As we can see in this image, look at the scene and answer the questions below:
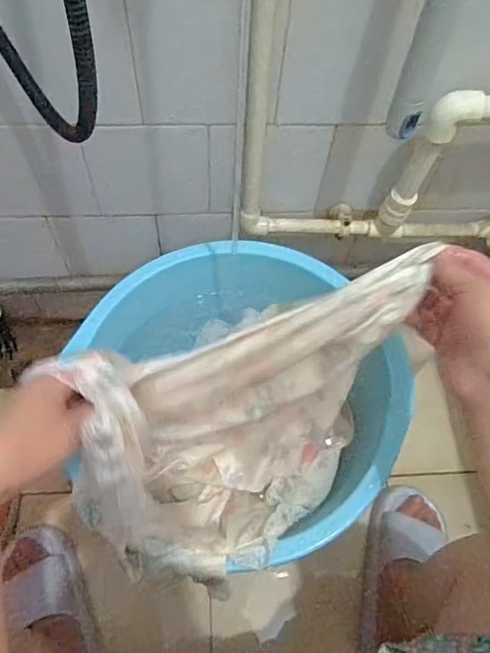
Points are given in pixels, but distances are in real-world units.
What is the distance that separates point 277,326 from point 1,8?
0.37 meters

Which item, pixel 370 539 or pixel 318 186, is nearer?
pixel 318 186

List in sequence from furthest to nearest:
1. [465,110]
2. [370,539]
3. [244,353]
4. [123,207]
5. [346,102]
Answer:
[370,539] → [123,207] → [346,102] → [465,110] → [244,353]

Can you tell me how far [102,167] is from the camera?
2.018 ft

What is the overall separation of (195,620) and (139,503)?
0.46 m

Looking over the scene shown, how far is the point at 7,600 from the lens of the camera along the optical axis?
0.65 metres

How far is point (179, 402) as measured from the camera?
1.425 feet

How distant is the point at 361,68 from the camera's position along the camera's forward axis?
533mm

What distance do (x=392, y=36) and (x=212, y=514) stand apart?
1.676ft

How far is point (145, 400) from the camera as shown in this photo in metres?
0.43

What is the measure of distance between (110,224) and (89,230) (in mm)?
36

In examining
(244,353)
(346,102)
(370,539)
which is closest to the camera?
(244,353)

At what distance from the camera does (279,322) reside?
0.40 metres

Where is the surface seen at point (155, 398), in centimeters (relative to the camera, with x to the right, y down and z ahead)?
(-7.7, 6.2, 42.8)

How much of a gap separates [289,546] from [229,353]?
0.18m

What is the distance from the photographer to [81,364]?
367 mm

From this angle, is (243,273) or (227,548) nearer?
(227,548)

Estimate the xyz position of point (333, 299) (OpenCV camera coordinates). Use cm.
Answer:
(6.9, -2.1, 38.8)

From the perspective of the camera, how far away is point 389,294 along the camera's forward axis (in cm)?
37.9

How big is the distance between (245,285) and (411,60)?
296 mm

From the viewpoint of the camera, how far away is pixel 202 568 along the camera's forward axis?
0.43 metres

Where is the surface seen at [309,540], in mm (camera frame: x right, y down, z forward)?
(56, 188, 436)

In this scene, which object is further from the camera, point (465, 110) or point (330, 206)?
point (330, 206)
